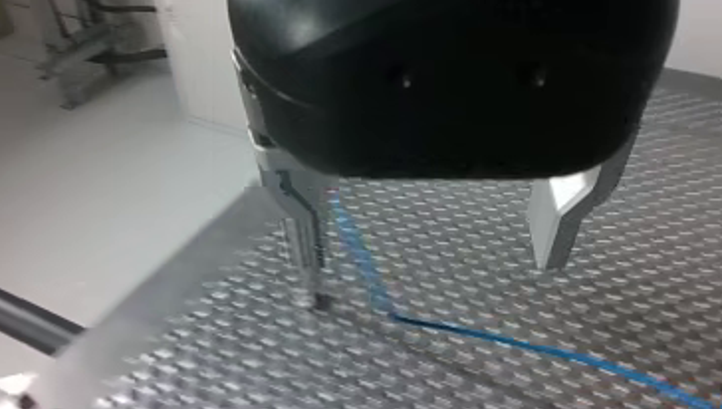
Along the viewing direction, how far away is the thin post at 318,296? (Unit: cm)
46.0 centimetres

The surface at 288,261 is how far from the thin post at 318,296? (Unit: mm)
48 millimetres

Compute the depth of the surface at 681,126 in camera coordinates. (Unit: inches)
25.0 inches

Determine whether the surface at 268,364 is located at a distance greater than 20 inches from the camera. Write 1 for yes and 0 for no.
0

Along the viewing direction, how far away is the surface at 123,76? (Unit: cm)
219.3 centimetres

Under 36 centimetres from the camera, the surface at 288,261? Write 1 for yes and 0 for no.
0

